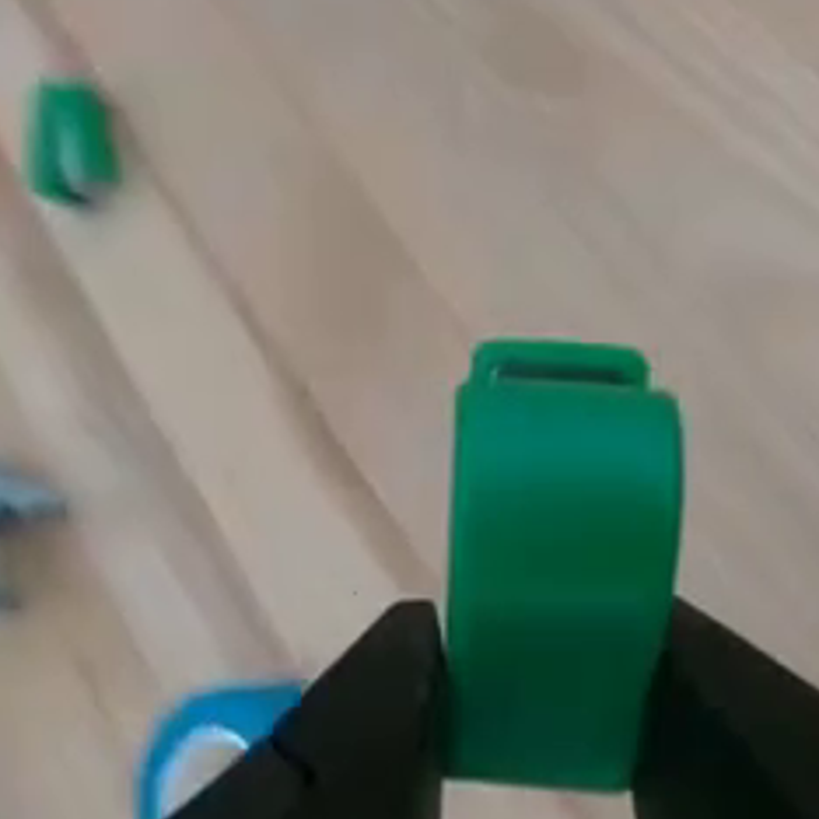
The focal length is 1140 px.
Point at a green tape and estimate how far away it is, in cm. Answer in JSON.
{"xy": [572, 442], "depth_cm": 8.5}
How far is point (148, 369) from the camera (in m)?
0.345
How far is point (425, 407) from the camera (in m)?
0.283
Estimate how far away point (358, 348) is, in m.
0.298
